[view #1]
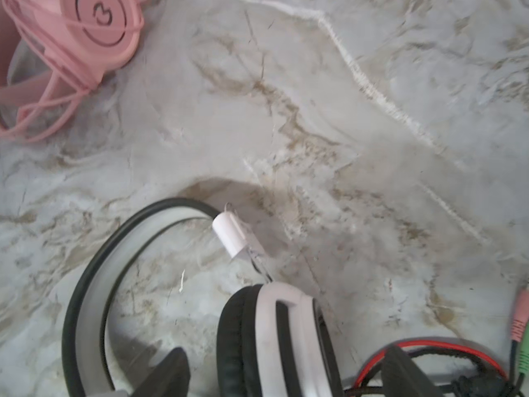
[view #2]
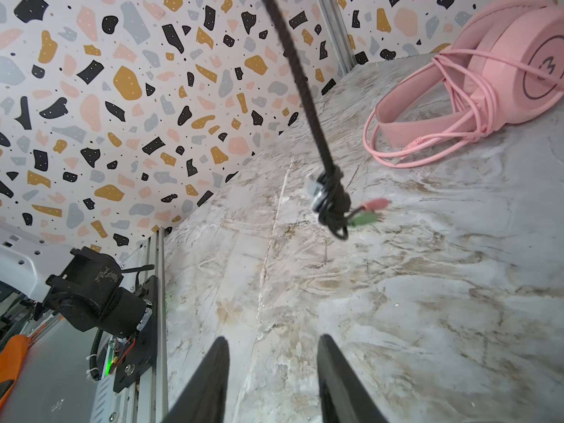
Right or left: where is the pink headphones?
Right.

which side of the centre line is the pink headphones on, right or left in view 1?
Left.

